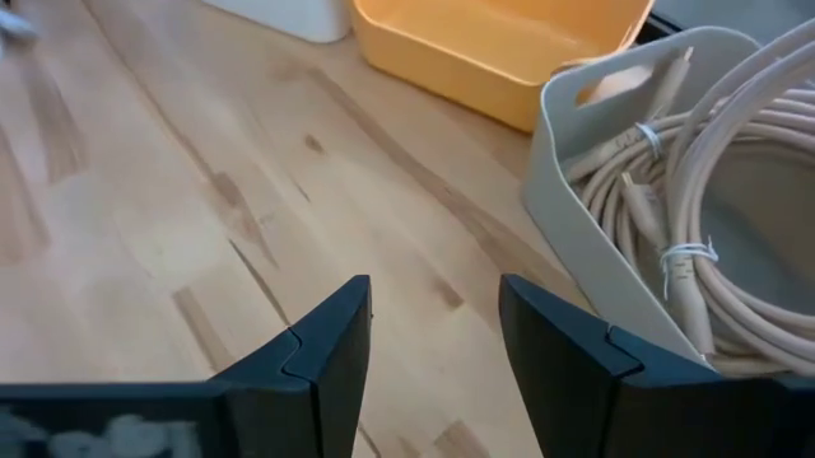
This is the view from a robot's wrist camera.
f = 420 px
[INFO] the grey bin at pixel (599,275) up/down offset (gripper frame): 4 centimeters down.
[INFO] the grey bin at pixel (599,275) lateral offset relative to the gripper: 9 centimeters right.
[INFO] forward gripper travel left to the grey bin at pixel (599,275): 9 centimeters.
